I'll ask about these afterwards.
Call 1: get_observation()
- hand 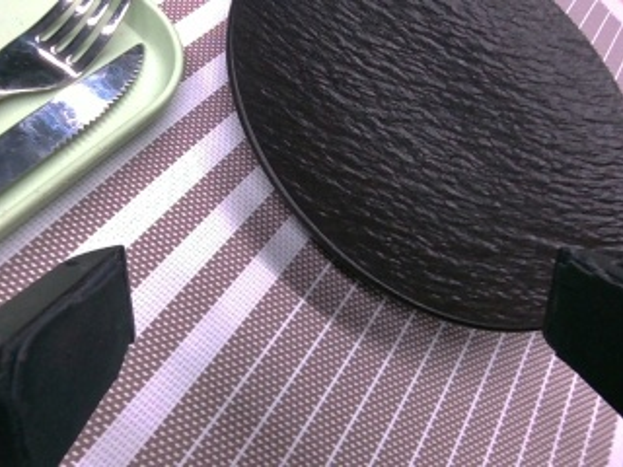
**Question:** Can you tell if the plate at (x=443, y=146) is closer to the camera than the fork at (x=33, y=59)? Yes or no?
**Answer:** No.

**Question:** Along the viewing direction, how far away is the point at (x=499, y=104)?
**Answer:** 8 inches.

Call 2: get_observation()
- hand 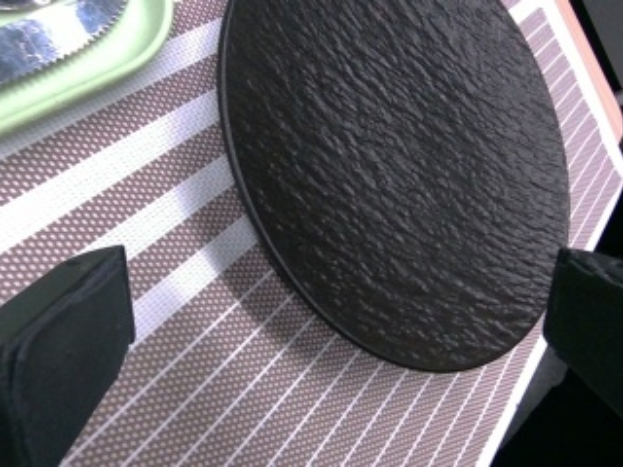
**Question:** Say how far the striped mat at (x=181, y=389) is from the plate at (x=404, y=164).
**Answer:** 5 inches.

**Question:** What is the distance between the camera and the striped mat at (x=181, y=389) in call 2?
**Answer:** 5 inches.

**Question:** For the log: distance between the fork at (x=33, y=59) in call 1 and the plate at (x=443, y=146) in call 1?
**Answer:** 6 inches.

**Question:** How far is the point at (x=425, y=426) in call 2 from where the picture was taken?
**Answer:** 7 inches.

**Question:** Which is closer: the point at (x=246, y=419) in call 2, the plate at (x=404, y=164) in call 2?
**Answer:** The point at (x=246, y=419) in call 2.

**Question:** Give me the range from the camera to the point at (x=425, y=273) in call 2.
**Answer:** 7 inches.

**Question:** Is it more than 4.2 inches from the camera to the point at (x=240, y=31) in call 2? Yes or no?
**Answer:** Yes.

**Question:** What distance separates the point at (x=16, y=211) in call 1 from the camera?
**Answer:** 5 inches.

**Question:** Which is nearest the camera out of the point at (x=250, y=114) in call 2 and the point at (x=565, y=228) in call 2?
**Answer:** The point at (x=250, y=114) in call 2.

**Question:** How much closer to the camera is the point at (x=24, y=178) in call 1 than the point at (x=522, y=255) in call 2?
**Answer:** 4 inches.

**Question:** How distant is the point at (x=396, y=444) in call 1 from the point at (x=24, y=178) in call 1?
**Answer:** 6 inches.

